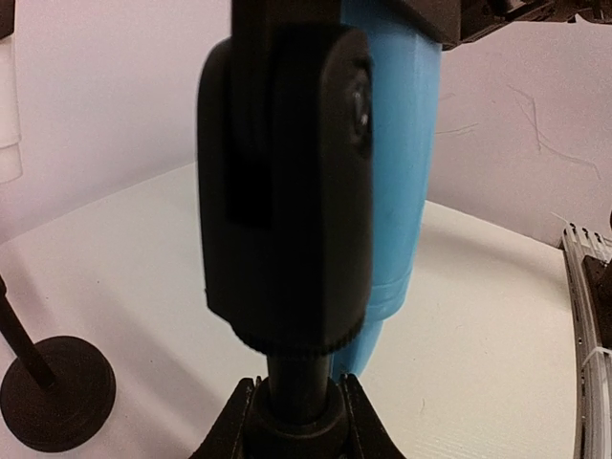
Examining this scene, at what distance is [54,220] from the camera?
429 mm

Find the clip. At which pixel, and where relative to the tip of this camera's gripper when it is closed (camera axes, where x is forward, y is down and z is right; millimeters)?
(288, 191), offset (-56, -56, -1)

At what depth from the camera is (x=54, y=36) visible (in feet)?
1.141

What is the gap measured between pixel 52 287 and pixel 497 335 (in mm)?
491

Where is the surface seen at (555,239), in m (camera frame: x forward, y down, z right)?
(0.459, 0.028, 0.465)

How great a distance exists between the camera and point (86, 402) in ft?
0.598

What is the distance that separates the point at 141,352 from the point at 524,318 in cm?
39.1

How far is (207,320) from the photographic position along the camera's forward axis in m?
0.289

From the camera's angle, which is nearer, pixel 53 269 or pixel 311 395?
pixel 311 395

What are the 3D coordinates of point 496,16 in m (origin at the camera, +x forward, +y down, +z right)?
(0.166, -0.145, 0.140)

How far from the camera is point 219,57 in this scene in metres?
0.037

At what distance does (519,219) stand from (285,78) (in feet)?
1.984

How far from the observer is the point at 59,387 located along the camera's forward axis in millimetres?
184

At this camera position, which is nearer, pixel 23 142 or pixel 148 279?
pixel 148 279

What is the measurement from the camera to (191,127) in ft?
2.158

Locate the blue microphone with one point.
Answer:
(401,191)

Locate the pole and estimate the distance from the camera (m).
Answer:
(297, 378), 0.055 m

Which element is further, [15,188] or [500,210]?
[500,210]

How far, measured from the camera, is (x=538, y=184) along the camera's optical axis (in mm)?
449

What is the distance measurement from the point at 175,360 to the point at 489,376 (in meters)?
0.273
